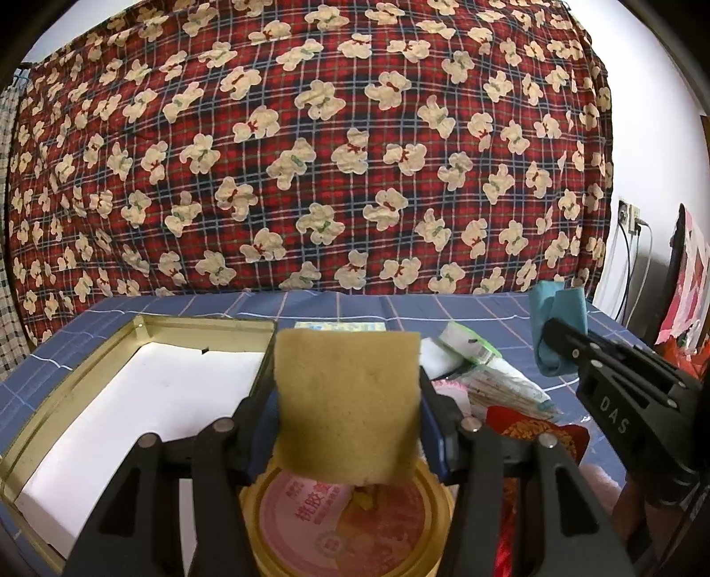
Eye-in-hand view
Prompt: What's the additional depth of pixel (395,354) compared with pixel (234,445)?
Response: 2.9 centimeters

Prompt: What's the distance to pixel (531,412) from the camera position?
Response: 17.5 centimeters

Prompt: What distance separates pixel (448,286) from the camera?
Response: 51.1 centimeters

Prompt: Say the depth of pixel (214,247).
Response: 41.9 centimeters

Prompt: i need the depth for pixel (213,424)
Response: 7.3 centimeters

